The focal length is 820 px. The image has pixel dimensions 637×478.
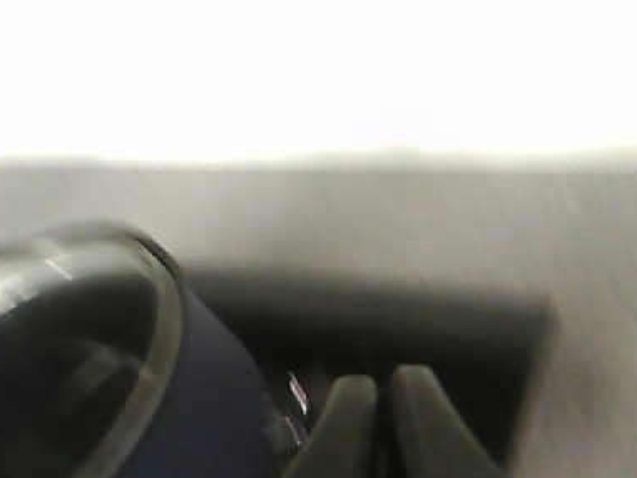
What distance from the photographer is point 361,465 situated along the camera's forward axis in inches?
3.43

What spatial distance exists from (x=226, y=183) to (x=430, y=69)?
0.22 metres

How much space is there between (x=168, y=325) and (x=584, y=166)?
27.2cm

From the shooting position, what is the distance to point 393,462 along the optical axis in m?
0.10

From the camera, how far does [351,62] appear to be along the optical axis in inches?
19.93

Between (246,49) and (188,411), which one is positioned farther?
(246,49)

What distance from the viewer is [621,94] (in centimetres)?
43.7

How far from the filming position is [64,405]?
345 millimetres

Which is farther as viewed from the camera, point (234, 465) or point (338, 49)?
point (338, 49)

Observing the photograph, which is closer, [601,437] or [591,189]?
[601,437]

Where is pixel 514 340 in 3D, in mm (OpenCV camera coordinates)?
(103, 53, 425)

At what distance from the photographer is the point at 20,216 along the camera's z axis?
75.7 cm

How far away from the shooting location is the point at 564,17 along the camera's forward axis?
0.41 metres

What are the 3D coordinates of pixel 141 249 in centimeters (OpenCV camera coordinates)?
(-8.0, 0.5, 37.9)

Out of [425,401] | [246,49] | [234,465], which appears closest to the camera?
[425,401]

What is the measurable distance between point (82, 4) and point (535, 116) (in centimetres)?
31.6

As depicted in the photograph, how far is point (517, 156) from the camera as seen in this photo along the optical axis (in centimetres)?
51.1

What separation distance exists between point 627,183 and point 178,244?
0.33 metres

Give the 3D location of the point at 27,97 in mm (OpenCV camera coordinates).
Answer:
(-239, -117, 700)

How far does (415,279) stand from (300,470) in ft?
1.33

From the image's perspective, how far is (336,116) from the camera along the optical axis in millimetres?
555

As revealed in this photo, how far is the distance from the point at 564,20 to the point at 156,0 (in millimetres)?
265

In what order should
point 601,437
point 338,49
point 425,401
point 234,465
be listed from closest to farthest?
point 425,401 < point 234,465 < point 601,437 < point 338,49
